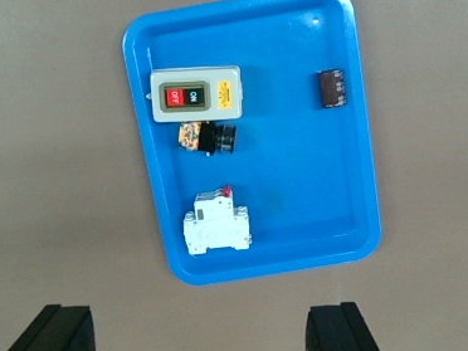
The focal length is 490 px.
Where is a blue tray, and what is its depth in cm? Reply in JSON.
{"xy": [298, 169], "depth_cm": 60.6}
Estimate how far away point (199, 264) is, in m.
0.609
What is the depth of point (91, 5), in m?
0.570
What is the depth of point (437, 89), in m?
0.585
